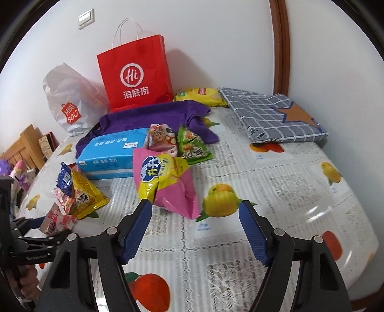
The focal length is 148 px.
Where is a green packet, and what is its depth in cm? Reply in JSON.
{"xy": [192, 144], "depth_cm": 24.7}
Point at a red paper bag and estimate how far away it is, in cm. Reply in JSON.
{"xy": [137, 74], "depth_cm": 38.2}
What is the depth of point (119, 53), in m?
0.320
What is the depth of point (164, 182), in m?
0.172
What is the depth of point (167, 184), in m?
0.173
